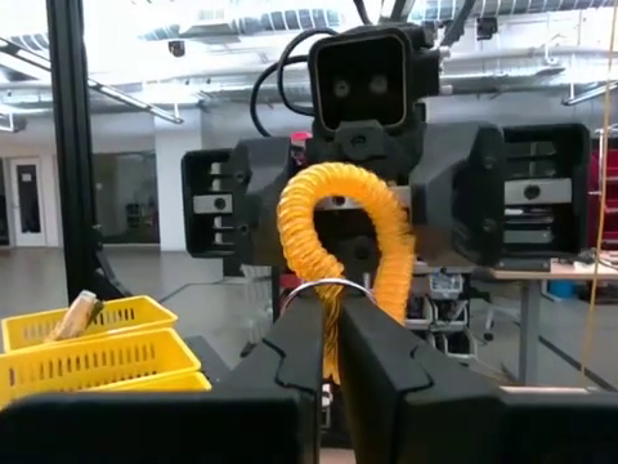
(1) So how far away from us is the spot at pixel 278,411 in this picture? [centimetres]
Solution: 3.4
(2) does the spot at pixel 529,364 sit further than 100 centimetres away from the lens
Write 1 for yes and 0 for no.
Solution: 1
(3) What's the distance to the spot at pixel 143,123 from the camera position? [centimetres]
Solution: 507.1
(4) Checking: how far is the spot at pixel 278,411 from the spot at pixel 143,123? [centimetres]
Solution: 561.8
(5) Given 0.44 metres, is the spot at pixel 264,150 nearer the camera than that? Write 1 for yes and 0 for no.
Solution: 1
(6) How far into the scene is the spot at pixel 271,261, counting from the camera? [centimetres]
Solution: 15.4
